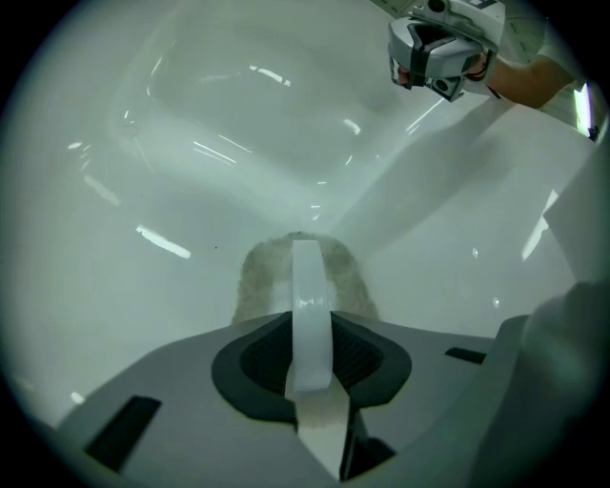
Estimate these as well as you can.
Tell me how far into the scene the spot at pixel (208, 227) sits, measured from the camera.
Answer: Approx. 15.0 cm.
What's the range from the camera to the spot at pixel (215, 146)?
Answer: Approx. 18.6 cm.
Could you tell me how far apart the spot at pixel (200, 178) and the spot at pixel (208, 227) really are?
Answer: Approx. 7.6 cm.
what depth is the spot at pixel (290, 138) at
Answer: Approx. 20.8 cm.
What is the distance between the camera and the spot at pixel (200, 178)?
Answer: Approx. 16.0 cm.
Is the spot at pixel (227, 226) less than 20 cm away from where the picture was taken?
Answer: Yes.
